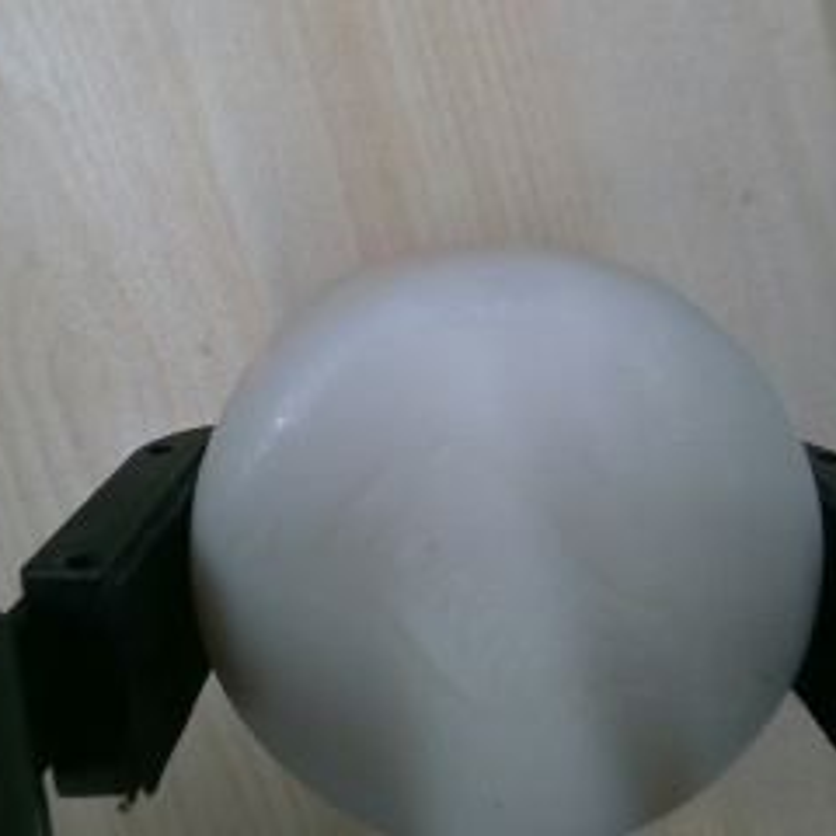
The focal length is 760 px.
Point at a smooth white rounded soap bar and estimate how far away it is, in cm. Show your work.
Position in the image: (506, 531)
Opposite edges: (193, 543), (820, 543)
Size in pixels = 820 - 193 = 627 px
Real size: about 5.9 cm
Depth = focal length * real size / size in pixels = 760 * 5.9 / 627 = 7.2 cm
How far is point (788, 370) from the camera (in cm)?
12.8
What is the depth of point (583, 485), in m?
0.065
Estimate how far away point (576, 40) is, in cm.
12.1
